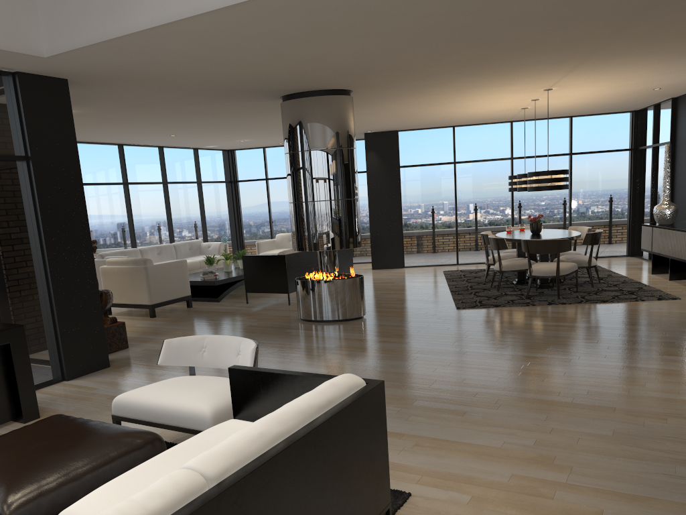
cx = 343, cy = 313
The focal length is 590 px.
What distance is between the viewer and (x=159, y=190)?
38.4ft

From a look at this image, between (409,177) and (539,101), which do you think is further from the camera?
(409,177)

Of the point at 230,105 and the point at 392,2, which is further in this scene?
the point at 230,105

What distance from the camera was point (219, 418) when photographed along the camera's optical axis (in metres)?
3.25

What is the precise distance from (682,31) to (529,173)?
2.93 meters

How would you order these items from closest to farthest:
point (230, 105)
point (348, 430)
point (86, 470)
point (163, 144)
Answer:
point (348, 430) → point (86, 470) → point (230, 105) → point (163, 144)

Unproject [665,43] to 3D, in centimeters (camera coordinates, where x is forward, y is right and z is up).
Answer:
(560, 306, 257)

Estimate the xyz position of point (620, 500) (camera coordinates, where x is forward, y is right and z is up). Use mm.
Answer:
(2836, 1328, -893)

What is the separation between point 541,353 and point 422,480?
2.69m

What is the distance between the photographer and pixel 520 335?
19.9ft

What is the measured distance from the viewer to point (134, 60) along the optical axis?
16.1ft

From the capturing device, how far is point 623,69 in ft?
22.3

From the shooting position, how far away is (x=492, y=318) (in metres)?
6.98

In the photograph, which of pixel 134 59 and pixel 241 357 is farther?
pixel 134 59

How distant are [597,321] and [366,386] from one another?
486 cm

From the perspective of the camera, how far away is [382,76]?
6.28 meters

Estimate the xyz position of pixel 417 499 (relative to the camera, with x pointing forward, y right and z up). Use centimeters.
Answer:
(297, 37, -93)

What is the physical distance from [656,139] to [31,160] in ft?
32.4

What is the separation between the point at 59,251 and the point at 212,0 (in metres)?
2.79

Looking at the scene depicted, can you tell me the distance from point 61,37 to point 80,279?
212 cm

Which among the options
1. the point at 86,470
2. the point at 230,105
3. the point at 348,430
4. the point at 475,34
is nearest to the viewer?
the point at 348,430

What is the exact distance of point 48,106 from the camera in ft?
17.2

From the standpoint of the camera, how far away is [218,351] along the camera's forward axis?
12.7 feet
